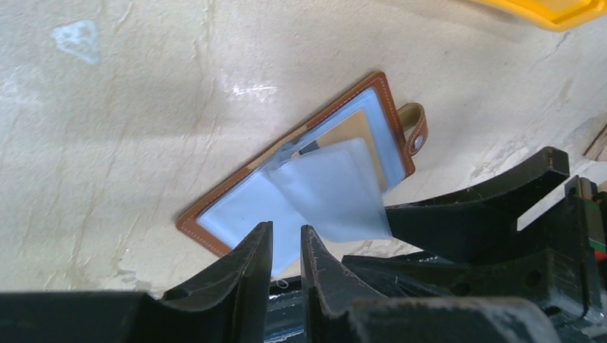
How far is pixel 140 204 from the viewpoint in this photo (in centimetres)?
18.6

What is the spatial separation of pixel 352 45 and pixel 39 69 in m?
0.150

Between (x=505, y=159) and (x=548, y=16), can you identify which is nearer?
(x=548, y=16)

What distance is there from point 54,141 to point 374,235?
193 mm

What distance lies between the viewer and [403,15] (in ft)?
0.626

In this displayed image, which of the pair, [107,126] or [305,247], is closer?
[305,247]

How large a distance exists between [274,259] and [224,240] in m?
0.050

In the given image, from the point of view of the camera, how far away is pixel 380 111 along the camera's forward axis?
0.213 m

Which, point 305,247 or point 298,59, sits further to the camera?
point 298,59

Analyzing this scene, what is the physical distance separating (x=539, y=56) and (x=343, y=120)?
188 mm

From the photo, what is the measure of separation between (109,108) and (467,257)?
22.6 centimetres

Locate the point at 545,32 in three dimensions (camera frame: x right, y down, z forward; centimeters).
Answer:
(18.8, -10.8, 25.1)

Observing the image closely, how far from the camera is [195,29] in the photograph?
14.9 centimetres

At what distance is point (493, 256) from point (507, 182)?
0.048m

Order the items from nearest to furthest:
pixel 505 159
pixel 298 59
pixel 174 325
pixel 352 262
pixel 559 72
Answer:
pixel 174 325 → pixel 298 59 → pixel 352 262 → pixel 559 72 → pixel 505 159

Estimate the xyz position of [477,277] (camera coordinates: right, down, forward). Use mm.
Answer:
(80, 49, 149)

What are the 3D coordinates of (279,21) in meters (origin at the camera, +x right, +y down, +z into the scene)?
(-0.012, -0.075, 0.163)

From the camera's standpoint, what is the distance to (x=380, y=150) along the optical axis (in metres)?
0.234

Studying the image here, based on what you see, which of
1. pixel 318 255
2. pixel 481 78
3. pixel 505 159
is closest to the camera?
pixel 318 255

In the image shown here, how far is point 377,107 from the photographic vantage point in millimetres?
210

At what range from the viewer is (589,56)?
0.294 m

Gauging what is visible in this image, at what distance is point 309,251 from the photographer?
0.338ft

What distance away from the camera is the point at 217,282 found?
0.079 metres
